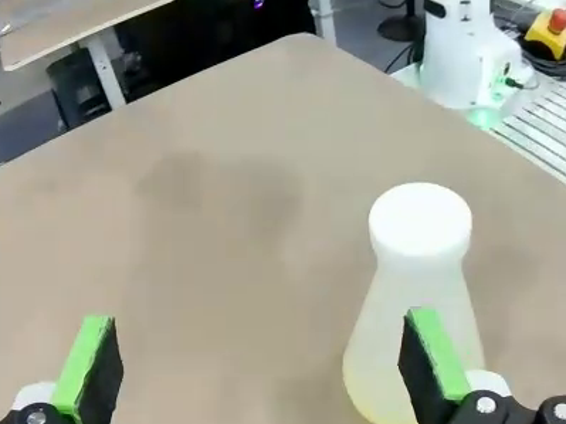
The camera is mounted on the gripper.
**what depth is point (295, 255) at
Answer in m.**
0.476 m.

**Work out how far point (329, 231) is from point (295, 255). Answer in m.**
I'd say 0.042 m.

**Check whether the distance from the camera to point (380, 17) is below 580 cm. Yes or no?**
Yes.

